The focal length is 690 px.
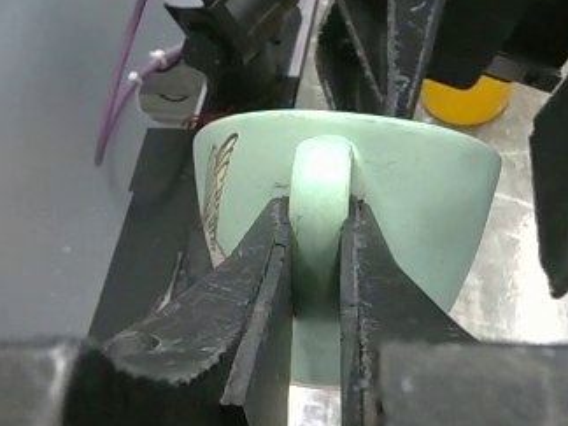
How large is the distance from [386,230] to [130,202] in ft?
1.540

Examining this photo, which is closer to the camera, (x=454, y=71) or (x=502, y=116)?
(x=454, y=71)

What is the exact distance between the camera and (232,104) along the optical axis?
0.604 m

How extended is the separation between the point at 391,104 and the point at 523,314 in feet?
1.207

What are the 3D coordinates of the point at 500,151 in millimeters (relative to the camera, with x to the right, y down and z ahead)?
(182, -51, 563)

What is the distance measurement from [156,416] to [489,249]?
0.513 metres

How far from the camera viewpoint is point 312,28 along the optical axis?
0.662 metres

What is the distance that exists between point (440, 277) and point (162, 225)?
43.7 cm

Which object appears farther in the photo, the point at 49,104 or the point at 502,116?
the point at 49,104

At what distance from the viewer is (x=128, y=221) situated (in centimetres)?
59.0

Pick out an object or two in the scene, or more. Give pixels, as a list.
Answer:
- yellow mug (474, 99)

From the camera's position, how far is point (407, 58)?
178 mm

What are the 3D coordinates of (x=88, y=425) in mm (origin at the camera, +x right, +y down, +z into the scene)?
(-9, 10, 35)

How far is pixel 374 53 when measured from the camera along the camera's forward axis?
195 mm

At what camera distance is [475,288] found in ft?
1.695

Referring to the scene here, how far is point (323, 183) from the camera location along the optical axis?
0.132 metres

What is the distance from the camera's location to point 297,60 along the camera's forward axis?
0.645 meters

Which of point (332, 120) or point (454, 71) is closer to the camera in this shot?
point (332, 120)
